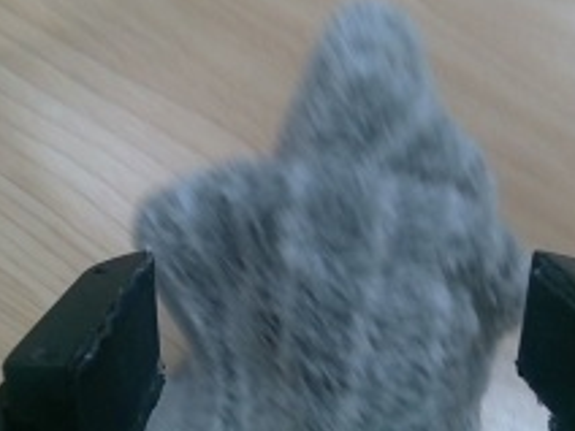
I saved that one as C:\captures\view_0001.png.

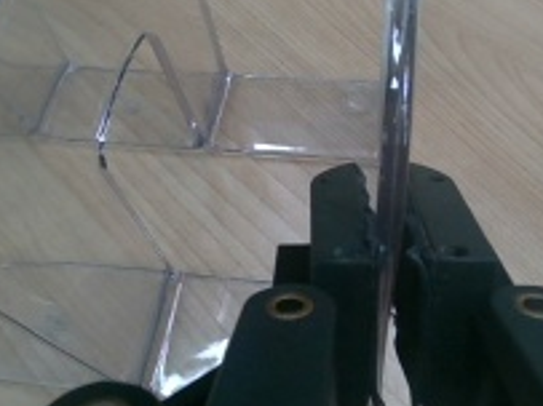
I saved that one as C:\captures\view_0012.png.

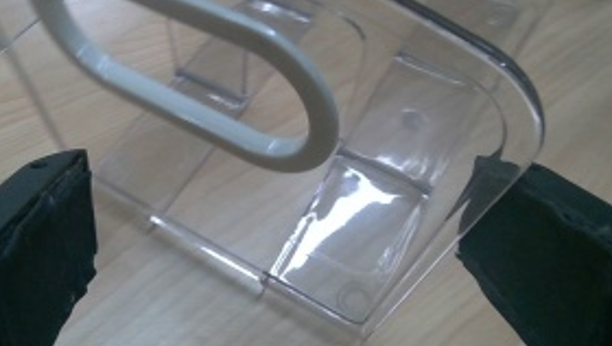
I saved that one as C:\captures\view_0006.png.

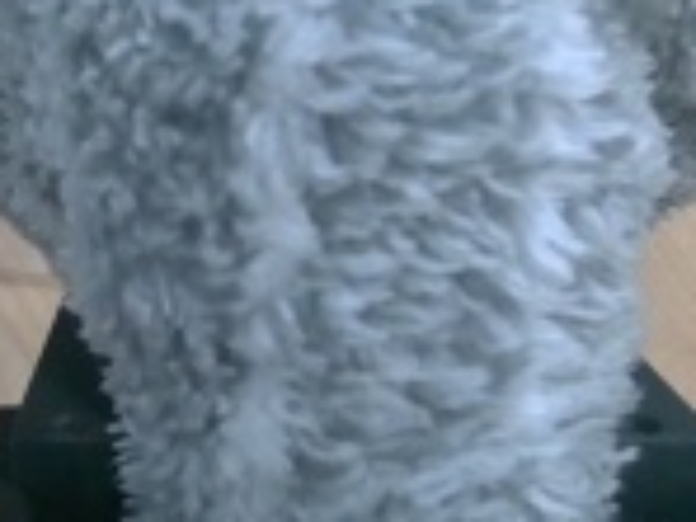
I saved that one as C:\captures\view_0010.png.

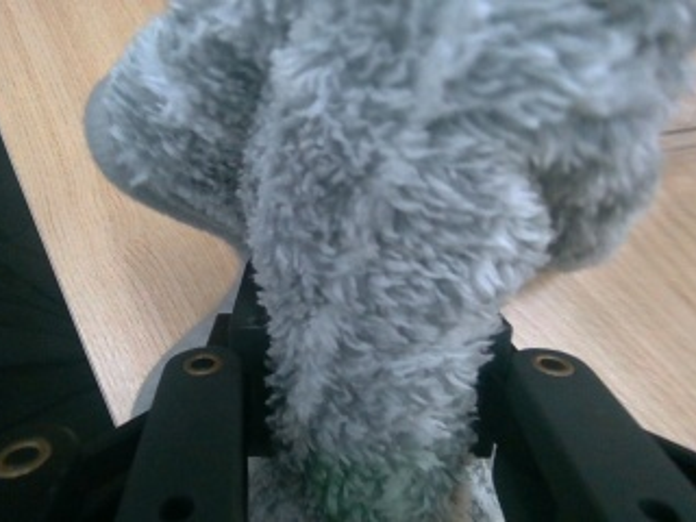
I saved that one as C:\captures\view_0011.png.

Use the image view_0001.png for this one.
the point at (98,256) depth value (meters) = 0.193
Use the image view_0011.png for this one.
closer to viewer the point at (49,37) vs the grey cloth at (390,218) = grey cloth at (390,218)
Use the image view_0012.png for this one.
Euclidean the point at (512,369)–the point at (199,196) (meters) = 0.186
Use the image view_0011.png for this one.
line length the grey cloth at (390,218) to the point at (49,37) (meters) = 0.186
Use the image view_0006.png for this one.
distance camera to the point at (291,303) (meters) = 0.193
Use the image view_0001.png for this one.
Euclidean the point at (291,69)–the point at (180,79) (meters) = 0.042
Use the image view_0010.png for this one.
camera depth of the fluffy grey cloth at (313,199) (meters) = 0.063
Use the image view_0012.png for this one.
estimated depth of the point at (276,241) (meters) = 0.225
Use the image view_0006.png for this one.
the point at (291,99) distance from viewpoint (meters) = 0.251
